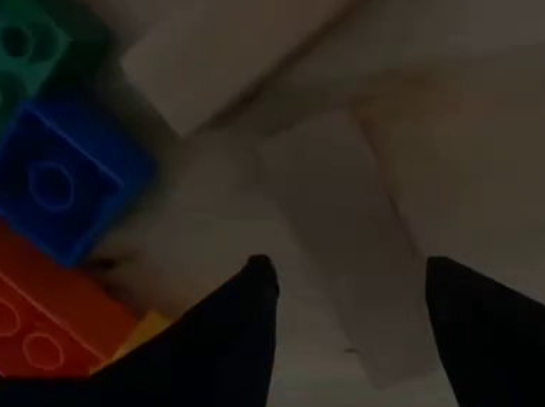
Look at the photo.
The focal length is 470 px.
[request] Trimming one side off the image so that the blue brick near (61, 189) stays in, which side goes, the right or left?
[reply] right
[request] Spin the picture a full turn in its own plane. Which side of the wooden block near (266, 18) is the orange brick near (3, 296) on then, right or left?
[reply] left
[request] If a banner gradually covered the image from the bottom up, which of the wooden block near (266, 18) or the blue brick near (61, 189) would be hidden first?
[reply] the blue brick
